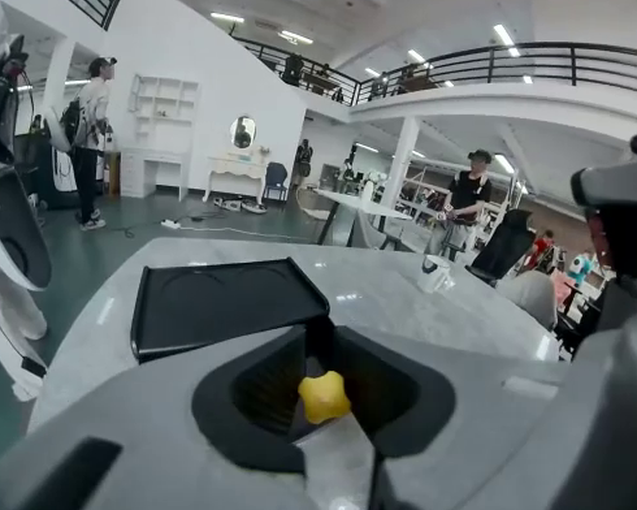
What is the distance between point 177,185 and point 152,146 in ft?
2.670

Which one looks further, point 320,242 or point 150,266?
point 320,242

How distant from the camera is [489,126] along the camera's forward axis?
2165 millimetres

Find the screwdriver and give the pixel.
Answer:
[323,396]

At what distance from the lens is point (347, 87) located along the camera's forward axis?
4729mm

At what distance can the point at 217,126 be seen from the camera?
8.688ft

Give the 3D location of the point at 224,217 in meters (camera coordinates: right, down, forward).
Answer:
(-1.310, -0.493, 2.533)

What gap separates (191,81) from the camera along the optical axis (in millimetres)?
2025

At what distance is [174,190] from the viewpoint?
2965 millimetres

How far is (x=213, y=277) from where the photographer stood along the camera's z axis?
0.919ft

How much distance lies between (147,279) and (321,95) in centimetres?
629.9

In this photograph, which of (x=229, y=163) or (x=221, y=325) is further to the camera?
(x=229, y=163)

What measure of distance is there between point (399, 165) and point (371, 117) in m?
1.795

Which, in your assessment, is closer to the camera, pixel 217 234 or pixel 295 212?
pixel 217 234

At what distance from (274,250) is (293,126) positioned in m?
3.573

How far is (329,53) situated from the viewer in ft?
18.167

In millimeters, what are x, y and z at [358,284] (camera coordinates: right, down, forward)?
(102, 76, 501)

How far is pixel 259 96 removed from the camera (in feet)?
8.764
